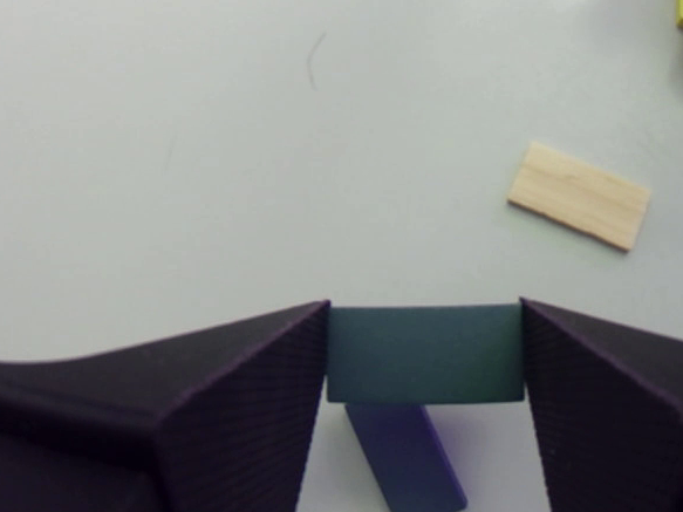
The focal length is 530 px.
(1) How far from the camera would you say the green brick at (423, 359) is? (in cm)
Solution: Looks like 13.2 centimetres.
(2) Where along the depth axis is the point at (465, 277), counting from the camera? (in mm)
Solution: Somewhere near 153 millimetres.
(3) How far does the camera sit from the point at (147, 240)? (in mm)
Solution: It's about 188 millimetres away.
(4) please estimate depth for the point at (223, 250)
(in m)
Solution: 0.178 metres or so.
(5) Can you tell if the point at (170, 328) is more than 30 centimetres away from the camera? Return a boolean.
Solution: False
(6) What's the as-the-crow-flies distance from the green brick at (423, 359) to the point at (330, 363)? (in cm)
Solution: Looks like 2.4 centimetres.
